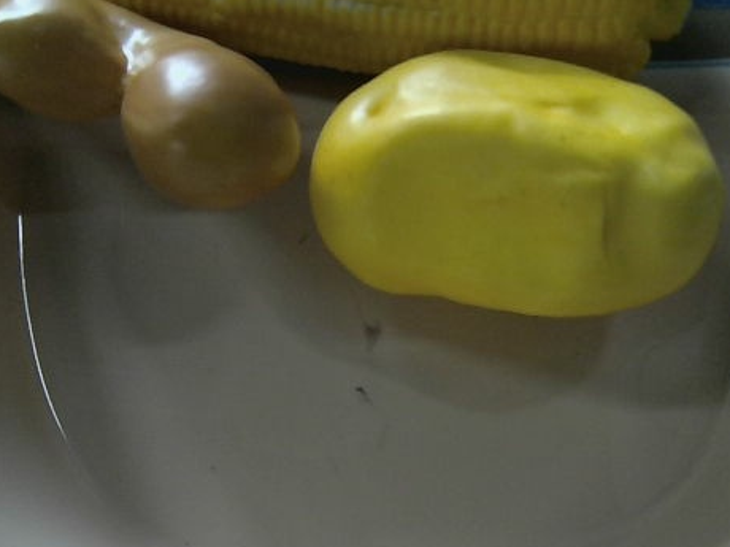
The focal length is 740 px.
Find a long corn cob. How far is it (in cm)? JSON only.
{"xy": [341, 27], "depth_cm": 18.7}
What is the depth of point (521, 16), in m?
0.176
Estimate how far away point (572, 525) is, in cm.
19.8
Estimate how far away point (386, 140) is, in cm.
16.2
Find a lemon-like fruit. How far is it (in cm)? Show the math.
Position in the image: (500, 181)
Edges: (314, 150), (721, 216)
Apparent span = √((721 − 314)² + (216 − 150)²) = 412 px
Physical span ≈ 9.3 cm
Depth = focal length × physical span ÷ apparent span = 740 × 9.3 ÷ 412 = 16.7 cm
